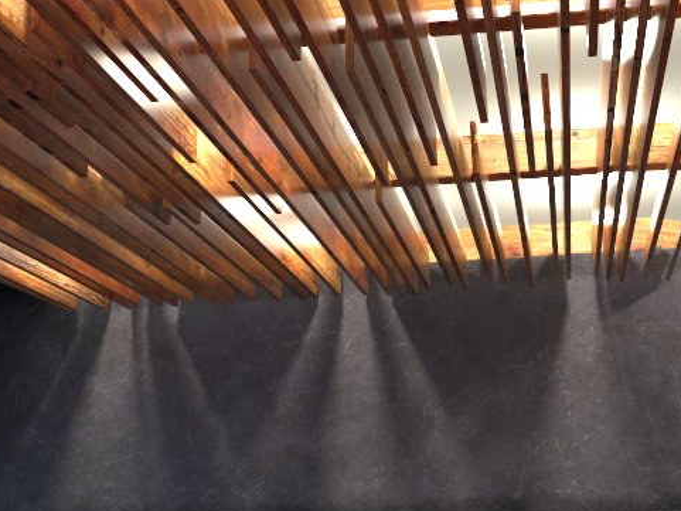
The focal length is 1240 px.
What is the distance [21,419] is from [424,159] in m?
3.37

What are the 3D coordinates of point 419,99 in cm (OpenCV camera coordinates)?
(26, -50, 398)

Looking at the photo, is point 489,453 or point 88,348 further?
point 88,348

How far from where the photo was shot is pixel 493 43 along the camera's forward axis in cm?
333

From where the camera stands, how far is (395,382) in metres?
6.78

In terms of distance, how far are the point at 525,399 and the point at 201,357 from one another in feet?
5.85

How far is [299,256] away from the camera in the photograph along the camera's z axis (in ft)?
19.3

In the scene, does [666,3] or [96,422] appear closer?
[666,3]

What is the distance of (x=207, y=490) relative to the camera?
269 inches

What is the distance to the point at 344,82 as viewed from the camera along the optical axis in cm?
380

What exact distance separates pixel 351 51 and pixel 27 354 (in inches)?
165

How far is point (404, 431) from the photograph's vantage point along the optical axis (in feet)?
22.0

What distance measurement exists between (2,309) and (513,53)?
3566 millimetres

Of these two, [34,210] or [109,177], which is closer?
[109,177]

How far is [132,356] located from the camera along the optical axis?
7073 millimetres

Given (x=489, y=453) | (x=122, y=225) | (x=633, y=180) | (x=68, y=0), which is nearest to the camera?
(x=68, y=0)

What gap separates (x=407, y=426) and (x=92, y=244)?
6.78 feet

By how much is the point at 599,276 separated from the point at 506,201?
97 centimetres

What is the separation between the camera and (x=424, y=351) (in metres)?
6.79

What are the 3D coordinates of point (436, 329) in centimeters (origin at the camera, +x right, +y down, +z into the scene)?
(52, 39, 680)

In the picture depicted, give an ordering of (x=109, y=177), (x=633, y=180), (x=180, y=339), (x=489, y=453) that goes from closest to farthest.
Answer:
(x=109, y=177)
(x=633, y=180)
(x=489, y=453)
(x=180, y=339)

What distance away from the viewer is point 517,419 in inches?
261

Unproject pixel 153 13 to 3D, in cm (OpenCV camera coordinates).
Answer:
(-50, -64, 330)
